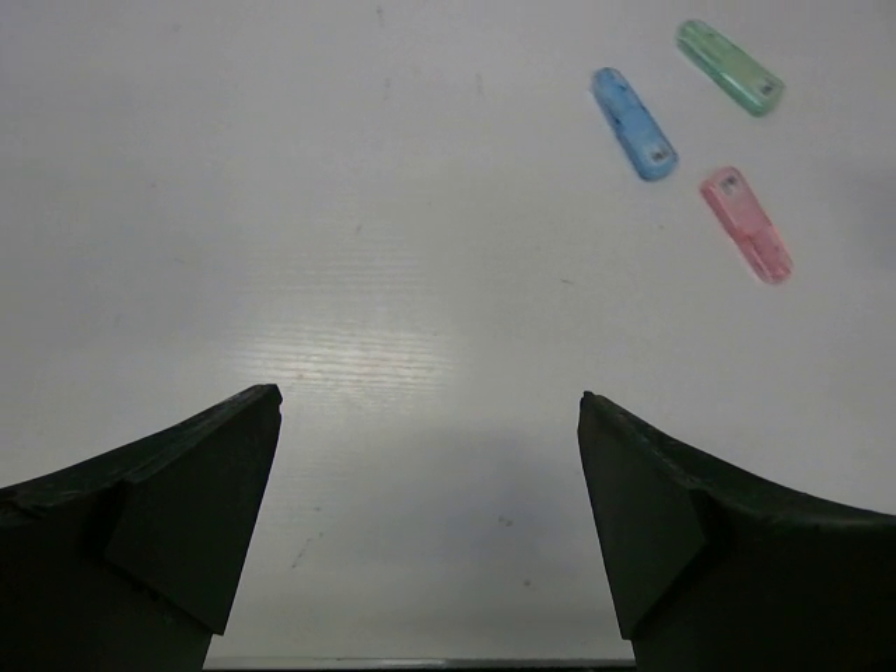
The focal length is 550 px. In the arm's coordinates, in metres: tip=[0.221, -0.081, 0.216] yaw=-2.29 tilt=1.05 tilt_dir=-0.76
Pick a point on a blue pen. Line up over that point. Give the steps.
Blue pen: at (651, 153)
Spot straight below the gripper: (414, 419)
Offset right in the picture ≈ 0.155 m
Offset up in the picture ≈ 0.177 m
Picture right, in the arm's axes = (cos(yaw), sin(yaw)) = (cos(-2.29), sin(-2.29)) = (-0.659, -0.752)
Picture up, in the arm's axes = (-sin(yaw), cos(yaw)) = (0.752, -0.659)
Move = offset right * picture right + offset up * picture up = 0.155 * (-0.659, -0.752) + 0.177 * (0.752, -0.659) = (0.031, -0.233) m
Target = tip + move = (0.221, -0.081) + (0.031, -0.233) = (0.252, -0.314) m
Distance to move = sqrt(0.031^2 + (-0.233)^2) = 0.235 m
Lined up already (within 0.02 m)? 0.235 >= 0.02, so no
